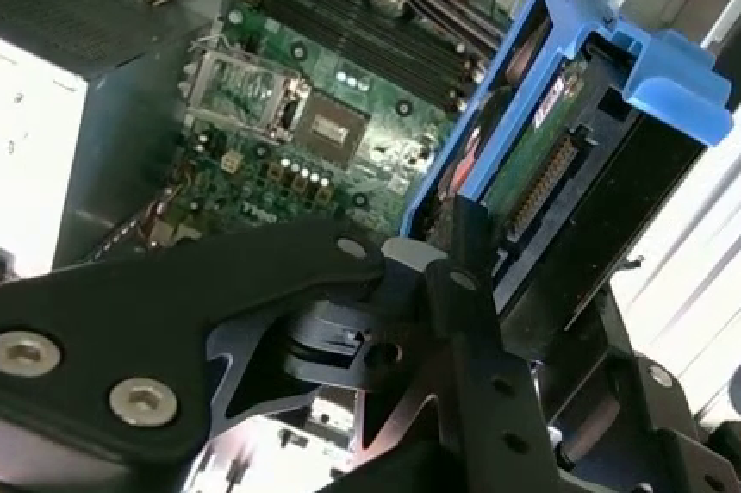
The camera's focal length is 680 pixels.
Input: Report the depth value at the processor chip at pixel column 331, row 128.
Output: approx. 46.1 cm
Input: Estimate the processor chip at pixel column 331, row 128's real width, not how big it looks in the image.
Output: approx. 4.2 cm
